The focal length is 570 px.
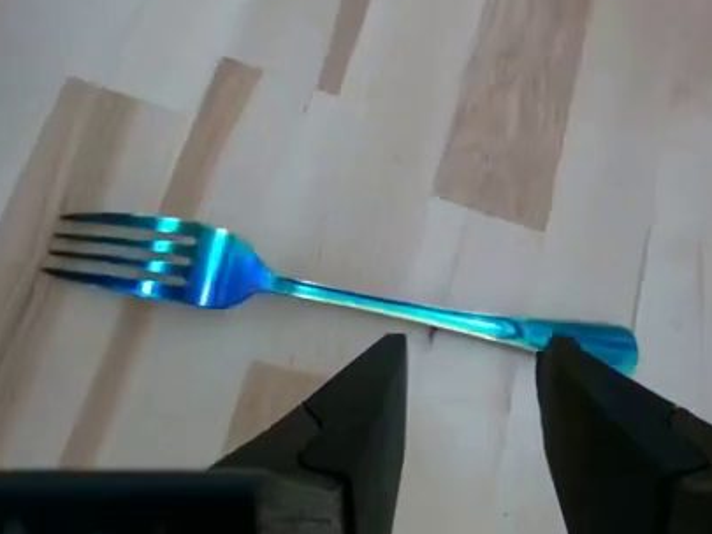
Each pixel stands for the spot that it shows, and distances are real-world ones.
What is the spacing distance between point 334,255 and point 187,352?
0.188ft

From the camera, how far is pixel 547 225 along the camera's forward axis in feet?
0.71

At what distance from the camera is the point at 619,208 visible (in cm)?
22.2

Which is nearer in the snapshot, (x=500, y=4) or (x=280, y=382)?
(x=280, y=382)

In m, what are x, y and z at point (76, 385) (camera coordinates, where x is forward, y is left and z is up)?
(0.182, 0.084, -0.036)

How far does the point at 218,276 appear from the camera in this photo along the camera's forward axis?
0.18m

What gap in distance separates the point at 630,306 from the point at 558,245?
0.124ft

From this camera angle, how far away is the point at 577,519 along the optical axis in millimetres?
82

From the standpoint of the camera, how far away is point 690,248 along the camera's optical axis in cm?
22.3

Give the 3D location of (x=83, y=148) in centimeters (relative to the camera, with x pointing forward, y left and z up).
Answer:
(19.6, 8.9, 3.9)

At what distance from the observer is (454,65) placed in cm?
22.3

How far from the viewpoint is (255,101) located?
20.8 centimetres

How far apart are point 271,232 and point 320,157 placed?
0.03 m

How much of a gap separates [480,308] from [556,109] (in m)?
0.09

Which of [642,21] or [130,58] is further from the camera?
[642,21]

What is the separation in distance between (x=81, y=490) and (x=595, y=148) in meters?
0.23

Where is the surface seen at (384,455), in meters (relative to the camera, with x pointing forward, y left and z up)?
(0.079, -0.004, -0.026)

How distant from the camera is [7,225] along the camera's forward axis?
7.39 inches

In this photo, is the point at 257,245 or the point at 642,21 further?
the point at 642,21

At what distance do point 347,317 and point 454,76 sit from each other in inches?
4.12

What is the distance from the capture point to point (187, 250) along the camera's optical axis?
181mm
